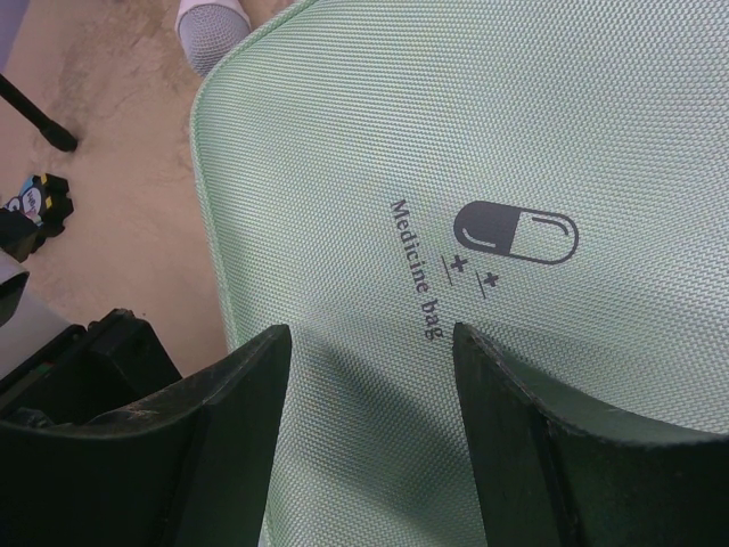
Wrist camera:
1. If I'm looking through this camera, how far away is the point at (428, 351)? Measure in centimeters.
Close to 15.1 centimeters.
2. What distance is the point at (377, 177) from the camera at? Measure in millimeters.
It's 165 millimeters away.
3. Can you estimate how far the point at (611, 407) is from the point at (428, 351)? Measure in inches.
That's roughly 2.9 inches.
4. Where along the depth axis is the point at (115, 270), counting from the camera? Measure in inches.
14.0 inches from the camera.
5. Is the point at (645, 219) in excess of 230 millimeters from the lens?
no
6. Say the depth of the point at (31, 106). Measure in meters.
It's 0.364 meters away.
